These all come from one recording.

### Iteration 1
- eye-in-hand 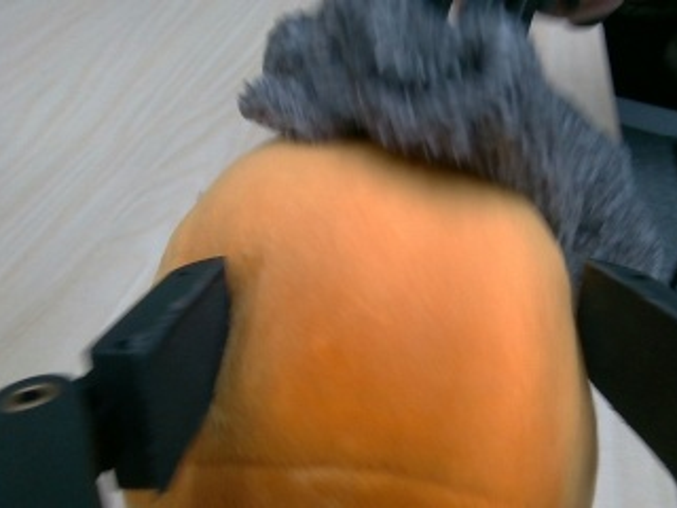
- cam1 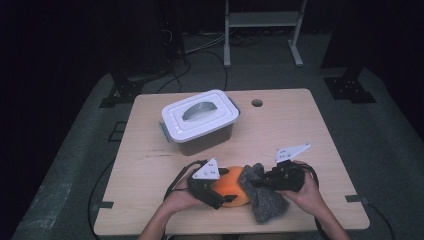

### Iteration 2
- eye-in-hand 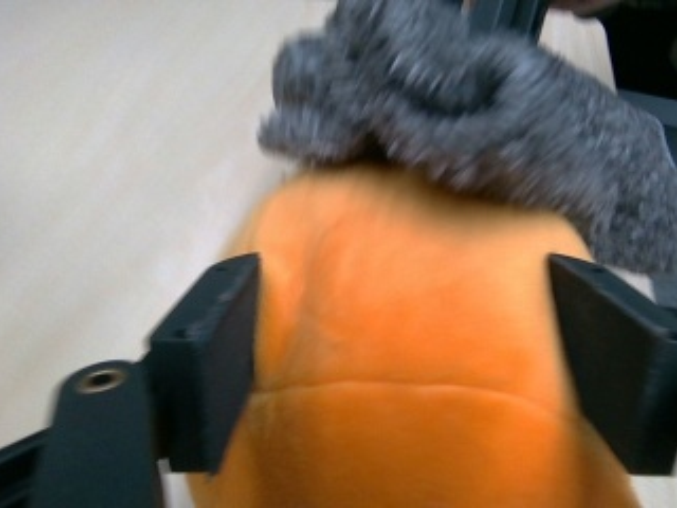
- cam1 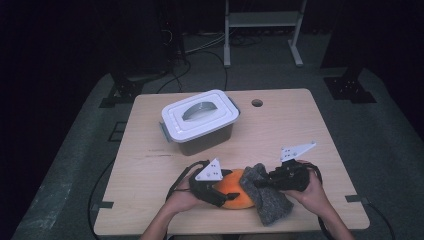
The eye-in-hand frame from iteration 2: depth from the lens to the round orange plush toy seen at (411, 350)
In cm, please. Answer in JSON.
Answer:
{"value_cm": 8}
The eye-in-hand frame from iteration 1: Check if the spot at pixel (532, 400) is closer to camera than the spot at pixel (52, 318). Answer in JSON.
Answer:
{"value": true}
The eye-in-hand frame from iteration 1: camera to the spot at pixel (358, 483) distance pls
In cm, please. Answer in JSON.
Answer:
{"value_cm": 7}
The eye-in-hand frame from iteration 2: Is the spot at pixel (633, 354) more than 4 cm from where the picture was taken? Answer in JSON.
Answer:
{"value": true}
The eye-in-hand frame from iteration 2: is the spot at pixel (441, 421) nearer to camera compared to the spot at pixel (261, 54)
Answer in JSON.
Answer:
{"value": true}
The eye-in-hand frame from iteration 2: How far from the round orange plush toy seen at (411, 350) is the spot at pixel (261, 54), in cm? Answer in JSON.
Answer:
{"value_cm": 34}
